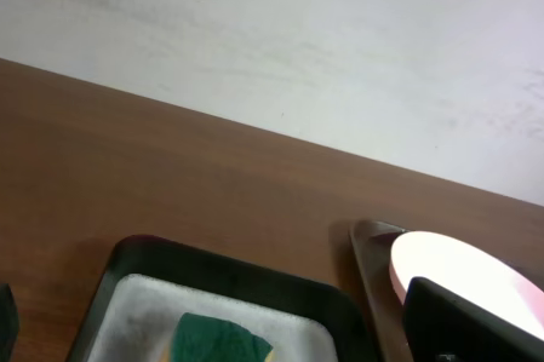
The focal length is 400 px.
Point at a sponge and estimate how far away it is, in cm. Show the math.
Position in the image: (216, 351)
Edges: (169, 346), (270, 346)
Span in pixels = 270 − 169 = 101 px
True span ≈ 6.5 cm
Depth = focal length × true span ÷ span in pixels = 400 × 6.5 ÷ 101 = 25.7 cm
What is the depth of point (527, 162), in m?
0.660
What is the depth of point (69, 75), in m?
0.601
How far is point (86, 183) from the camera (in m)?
0.397
